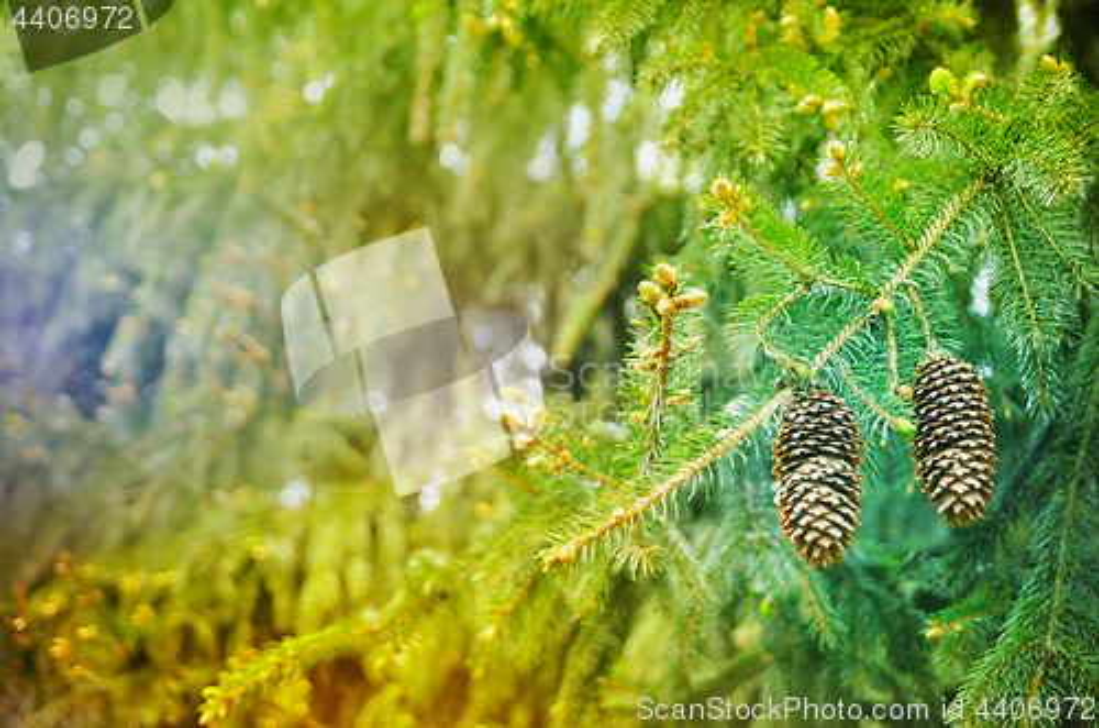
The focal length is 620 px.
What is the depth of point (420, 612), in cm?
53.4
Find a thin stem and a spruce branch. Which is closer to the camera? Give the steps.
Thin stem: pixel (1029, 309), depth ≈ 39.1 cm
Spruce branch: pixel (662, 487), depth ≈ 34.1 cm
Compare the depths: 34.1 < 39.1
Closer to the camera: spruce branch
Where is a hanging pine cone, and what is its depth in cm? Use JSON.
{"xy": [818, 476], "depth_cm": 32.6}
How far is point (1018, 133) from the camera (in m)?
0.38
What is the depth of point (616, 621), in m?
0.58
